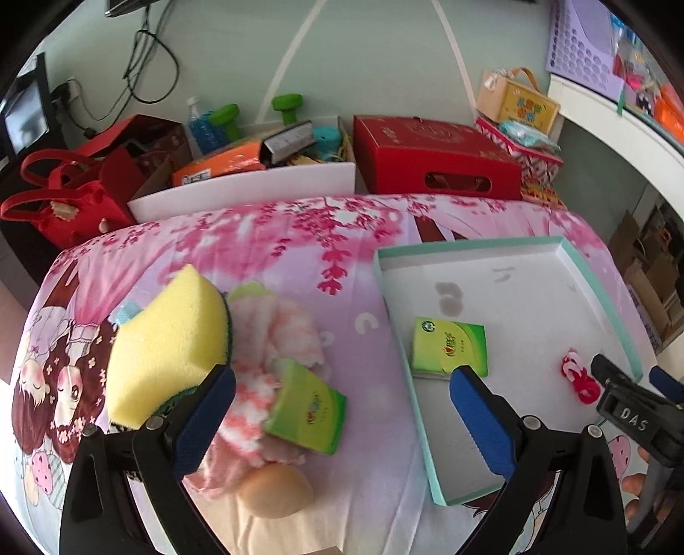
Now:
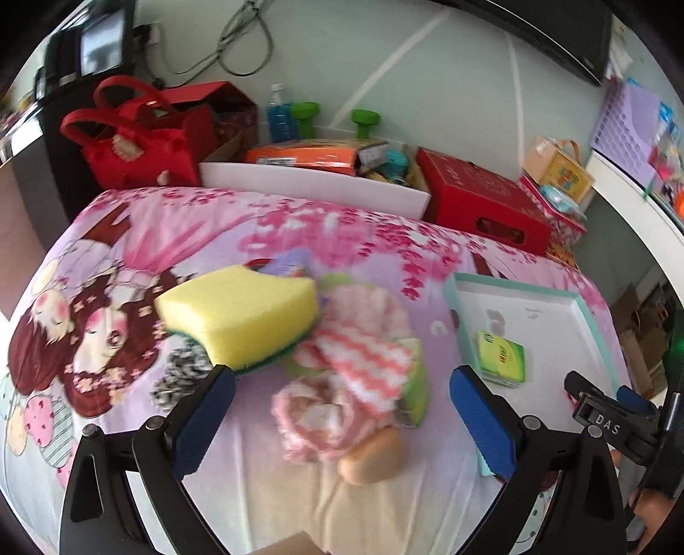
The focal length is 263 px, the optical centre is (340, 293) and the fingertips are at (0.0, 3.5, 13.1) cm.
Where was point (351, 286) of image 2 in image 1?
[246, 299]
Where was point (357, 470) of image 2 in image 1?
[250, 506]
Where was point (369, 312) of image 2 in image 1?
[255, 329]
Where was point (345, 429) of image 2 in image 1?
[212, 470]
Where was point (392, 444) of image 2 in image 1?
[282, 479]
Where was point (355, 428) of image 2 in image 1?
[221, 469]
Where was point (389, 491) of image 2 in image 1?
[309, 522]
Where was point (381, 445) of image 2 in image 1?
[266, 482]
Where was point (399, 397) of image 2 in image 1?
[261, 436]
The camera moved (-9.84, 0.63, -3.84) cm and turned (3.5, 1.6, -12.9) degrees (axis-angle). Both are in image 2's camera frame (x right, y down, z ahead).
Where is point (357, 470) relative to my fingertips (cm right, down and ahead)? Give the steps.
Same point in image 1: (250, 506)
Lens distortion: too large to triangulate
Depth: about 14.4 cm
Right of the camera: about 1.1 cm
Down from the camera: about 11.6 cm
From the fingertips = (right, down, depth) - fingertips = (1.1, 11.6, 14.4) - (0.0, 3.5, 13.1) = (1.1, 8.1, 1.3) cm
Would the fingertips close on that exact spot? no
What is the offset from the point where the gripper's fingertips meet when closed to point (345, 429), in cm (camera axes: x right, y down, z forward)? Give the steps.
Same point in image 1: (212, 470)
Lens distortion: too large to triangulate
Depth: about 14.1 cm
Right of the camera: about 0.3 cm
Down from the camera: about 8.0 cm
From the fingertips = (right, down, depth) - fingertips = (0.3, 8.0, 14.1) - (0.0, 3.5, 13.1) = (0.3, 4.5, 1.0) cm
Would the fingertips close on that exact spot? no
